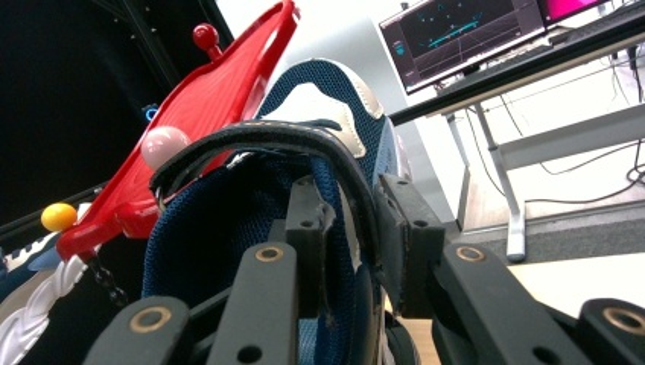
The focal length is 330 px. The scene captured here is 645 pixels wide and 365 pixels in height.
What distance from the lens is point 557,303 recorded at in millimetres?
382

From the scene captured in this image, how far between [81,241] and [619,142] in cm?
183.7

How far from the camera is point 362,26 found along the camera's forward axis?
155.4cm

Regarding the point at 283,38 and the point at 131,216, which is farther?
the point at 283,38

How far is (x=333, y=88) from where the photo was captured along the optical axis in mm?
164

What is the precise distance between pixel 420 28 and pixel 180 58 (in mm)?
1106

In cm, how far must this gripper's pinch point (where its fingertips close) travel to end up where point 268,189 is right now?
3.7

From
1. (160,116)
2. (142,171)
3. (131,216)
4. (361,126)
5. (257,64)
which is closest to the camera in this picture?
(361,126)

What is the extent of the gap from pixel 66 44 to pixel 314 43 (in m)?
1.026

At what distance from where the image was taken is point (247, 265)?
6.6cm

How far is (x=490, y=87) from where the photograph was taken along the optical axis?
926 mm

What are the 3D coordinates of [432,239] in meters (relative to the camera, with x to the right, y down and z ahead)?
(0.025, 0.013, 0.075)

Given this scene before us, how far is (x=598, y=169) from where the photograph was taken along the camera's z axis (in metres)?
1.705

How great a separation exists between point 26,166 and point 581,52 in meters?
1.624

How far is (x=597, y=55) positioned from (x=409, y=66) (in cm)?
84.7

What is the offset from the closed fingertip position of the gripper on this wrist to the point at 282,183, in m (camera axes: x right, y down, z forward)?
(-0.025, -0.006, 0.019)

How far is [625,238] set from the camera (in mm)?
1248

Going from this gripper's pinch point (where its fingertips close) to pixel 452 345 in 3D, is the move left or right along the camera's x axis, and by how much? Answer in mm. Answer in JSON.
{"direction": "right", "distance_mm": 17}

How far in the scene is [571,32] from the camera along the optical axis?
1.251 meters

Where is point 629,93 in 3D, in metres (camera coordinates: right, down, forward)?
(1.338, -0.384, 1.431)

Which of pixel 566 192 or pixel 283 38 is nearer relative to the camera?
pixel 283 38

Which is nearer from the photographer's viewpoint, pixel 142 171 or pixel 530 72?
pixel 142 171

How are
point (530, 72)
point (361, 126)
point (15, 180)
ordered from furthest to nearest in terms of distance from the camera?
point (15, 180)
point (530, 72)
point (361, 126)

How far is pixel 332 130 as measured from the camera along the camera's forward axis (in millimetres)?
133

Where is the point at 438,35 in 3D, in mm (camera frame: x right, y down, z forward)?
(527, -657, 1478)

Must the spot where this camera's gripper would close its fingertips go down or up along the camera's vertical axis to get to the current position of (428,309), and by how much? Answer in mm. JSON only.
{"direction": "down", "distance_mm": 24}

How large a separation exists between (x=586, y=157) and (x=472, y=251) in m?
2.325
